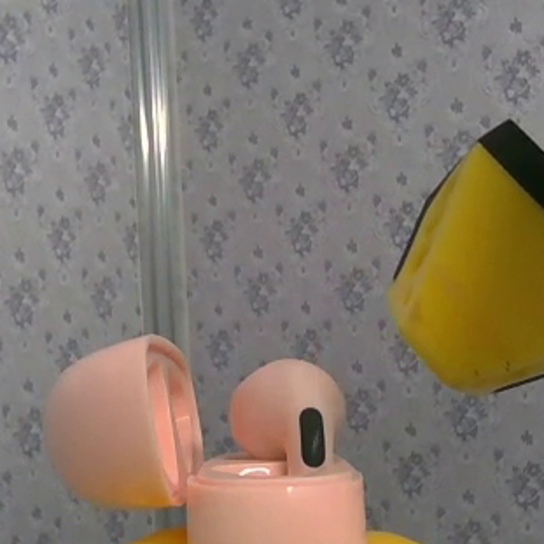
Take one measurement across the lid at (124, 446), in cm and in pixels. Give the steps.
Physical span ≈ 2.0 cm
Endpoints: (113, 346), (131, 506)
Apparent span = √((131 - 113)² + (506 - 346)²) = 161 px
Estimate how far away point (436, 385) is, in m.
0.70
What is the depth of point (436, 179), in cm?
68.6
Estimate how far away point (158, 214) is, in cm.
82.9
